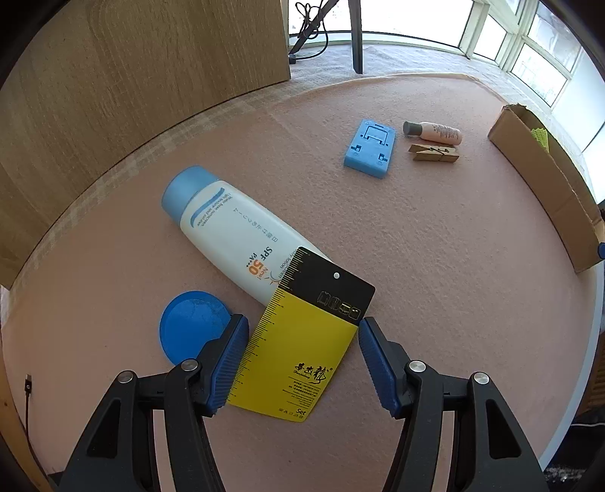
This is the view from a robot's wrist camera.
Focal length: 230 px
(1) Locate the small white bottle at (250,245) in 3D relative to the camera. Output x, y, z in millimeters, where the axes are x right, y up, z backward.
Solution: (-29, 7, -126)
